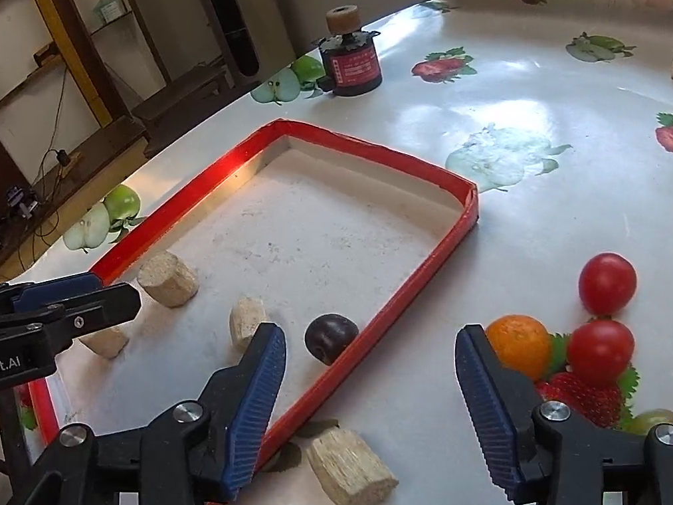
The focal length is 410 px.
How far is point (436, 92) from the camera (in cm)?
38.5
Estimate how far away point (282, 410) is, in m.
0.20
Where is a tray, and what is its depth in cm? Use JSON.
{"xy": [314, 221], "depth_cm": 28.7}
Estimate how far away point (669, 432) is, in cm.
6.1
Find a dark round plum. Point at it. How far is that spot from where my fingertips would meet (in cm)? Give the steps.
Where the fingertips would meet: pixel (370, 340), depth ≈ 12.9 cm
Dark round plum: pixel (329, 332), depth ≈ 19.9 cm
Forward = object depth − fingertip depth = 19.9 − 12.9 = 7.0 cm
Right of the fingertips ≈ -2.0 cm
Down from the fingertips ≈ 1.6 cm
Distance = √(forward² + right² + down²) = √(7.0² + (-2.0)² + 1.6²) = 7.5 cm
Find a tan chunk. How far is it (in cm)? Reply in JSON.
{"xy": [355, 479], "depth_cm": 14.4}
